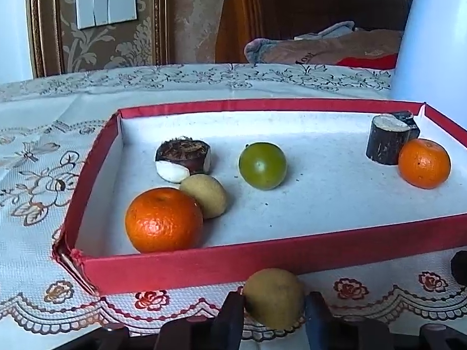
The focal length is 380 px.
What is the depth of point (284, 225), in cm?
24.3
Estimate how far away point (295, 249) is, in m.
0.188
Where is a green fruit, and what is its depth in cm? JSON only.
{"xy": [262, 163], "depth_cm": 25.9}
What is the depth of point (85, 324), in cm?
16.5
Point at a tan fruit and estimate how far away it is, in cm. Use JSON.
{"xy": [273, 292], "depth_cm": 15.9}
